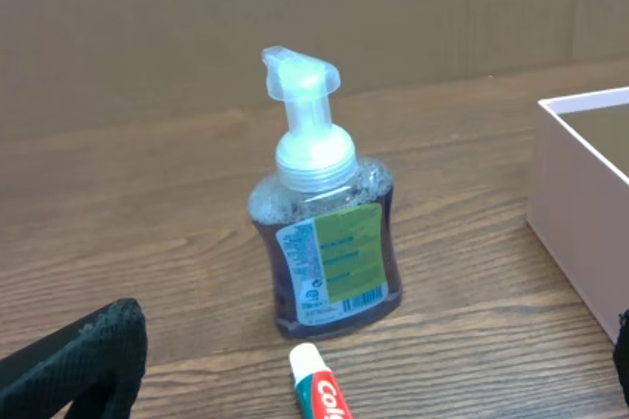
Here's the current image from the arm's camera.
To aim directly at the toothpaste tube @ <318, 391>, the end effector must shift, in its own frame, down.
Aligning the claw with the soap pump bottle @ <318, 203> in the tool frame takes 3.4 centimetres to the left and 6.2 centimetres down.
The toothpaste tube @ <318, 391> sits 17.6 centimetres from the gripper's fingertips.
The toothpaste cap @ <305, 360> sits 19.1 centimetres from the gripper's fingertips.
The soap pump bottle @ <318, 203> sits 16.0 centimetres from the gripper's fingertips.
